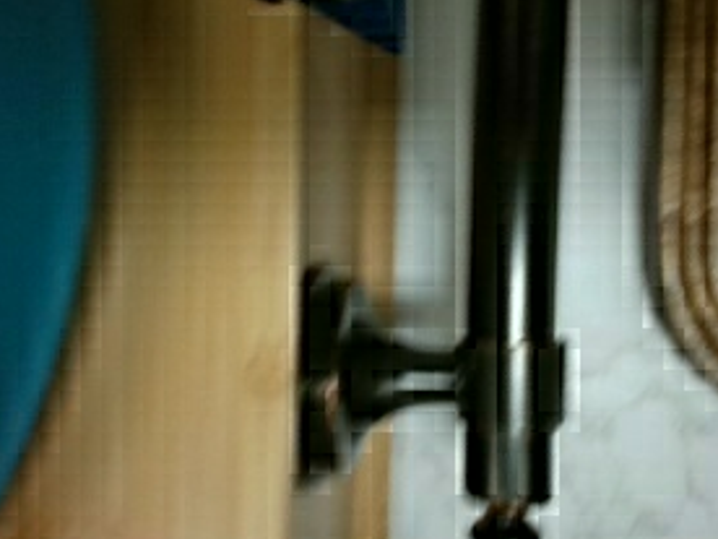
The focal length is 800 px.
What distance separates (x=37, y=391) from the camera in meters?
0.14

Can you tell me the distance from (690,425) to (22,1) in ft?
0.74

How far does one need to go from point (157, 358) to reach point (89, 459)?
2.3 cm

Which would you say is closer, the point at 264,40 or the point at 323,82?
the point at 264,40

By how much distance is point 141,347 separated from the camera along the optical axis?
153 mm

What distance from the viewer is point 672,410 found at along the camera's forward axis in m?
0.26

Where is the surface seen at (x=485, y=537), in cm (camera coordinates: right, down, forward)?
(2.9, 6.2, 18.6)

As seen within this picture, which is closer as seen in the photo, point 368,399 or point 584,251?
point 368,399

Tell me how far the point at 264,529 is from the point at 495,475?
0.190 ft

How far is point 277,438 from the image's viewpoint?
149 millimetres

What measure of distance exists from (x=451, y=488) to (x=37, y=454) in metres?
0.16

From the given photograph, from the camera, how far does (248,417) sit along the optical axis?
15.0 centimetres

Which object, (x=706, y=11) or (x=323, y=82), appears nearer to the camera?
(x=323, y=82)

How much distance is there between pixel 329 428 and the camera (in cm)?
17.7

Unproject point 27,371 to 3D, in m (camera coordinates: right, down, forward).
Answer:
(-0.054, 0.017, 0.138)

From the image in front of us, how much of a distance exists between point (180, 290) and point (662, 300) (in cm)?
16.2

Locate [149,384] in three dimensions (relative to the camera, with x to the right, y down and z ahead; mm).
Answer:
(-38, 21, 153)

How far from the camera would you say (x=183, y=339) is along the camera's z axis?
0.498 feet

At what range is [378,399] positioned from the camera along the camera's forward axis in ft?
0.60

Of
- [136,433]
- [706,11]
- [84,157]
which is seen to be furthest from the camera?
[706,11]

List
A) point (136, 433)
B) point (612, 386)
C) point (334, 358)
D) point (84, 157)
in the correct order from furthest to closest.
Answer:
point (612, 386), point (334, 358), point (136, 433), point (84, 157)

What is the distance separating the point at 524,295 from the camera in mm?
181

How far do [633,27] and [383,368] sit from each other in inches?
6.00
